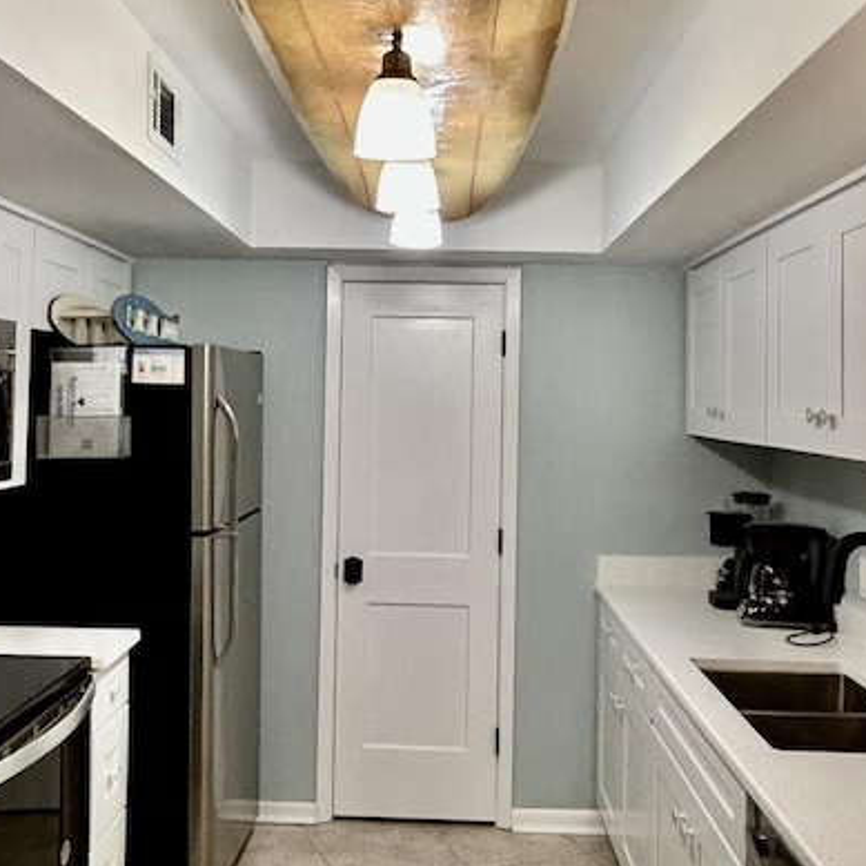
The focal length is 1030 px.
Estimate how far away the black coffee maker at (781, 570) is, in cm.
329.1
